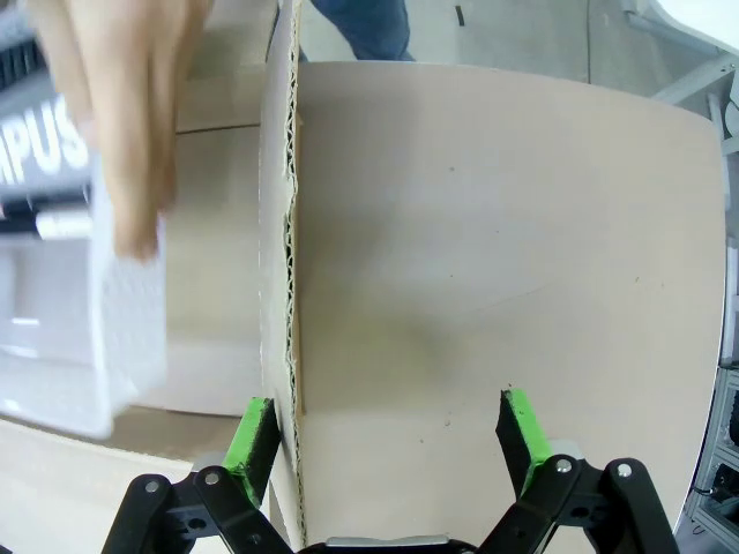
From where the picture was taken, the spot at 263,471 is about 11.3cm away.
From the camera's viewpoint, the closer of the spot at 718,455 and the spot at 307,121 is the spot at 307,121.
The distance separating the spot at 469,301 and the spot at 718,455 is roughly 165.0cm.
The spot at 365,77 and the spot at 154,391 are 32.7cm apart.
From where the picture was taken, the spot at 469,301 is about 32.5cm away.
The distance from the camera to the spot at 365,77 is 32.2cm.
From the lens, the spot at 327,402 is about 33.0cm away.
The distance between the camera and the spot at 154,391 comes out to 32.8cm.
